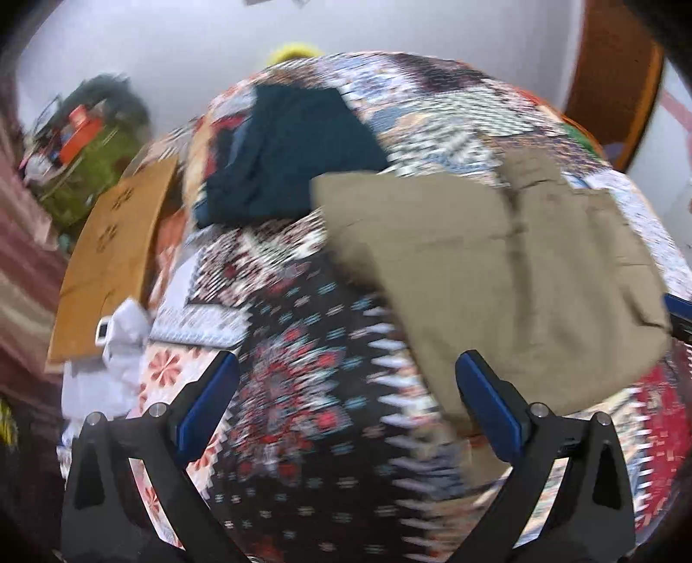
<question>Range to the surface at <325, 339> in centimeters?</question>
<answer>15.5 cm</answer>
<question>Find the distance between the surface at <303, 272> and the camera. Use centimeters.</question>
<answer>20.7 cm</answer>
<question>In terms of distance from the camera, does the surface at <350, 271> exceed the surface at <423, 393>?</question>
<answer>yes</answer>
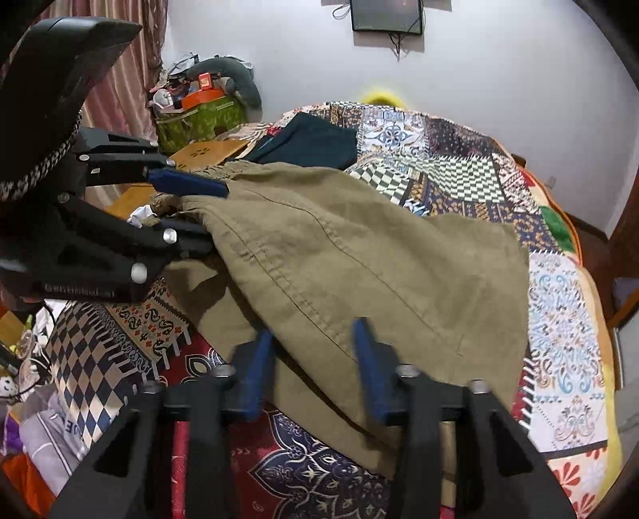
<question>Range to the surface at <348, 409> in centimeters?</question>
<answer>9.4 cm</answer>
<question>Find the distance between the surface at <479, 207> and the camera. Use centimeters.</question>
<answer>37.1 cm</answer>
<question>In terms of distance from the camera, does the surface at <447, 230> exceed the surface at <272, 448>?</question>
<answer>yes</answer>
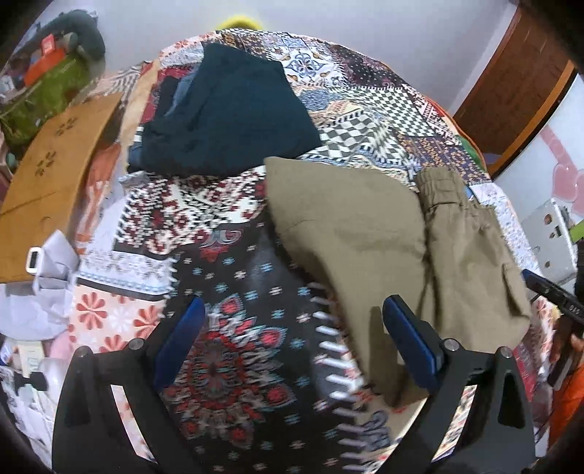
<question>Range to the dark folded garment at <226, 113> in centimeters?</question>
<answer>29.0 cm</answer>
<question>Find the distance between the surface at <261, 89> and the camera. Use centimeters.</question>
<answer>34.0 cm</answer>
<question>In terms of distance from the camera, does the surface at <363, 188> exceed the surface at <169, 282>?</question>
<answer>no</answer>
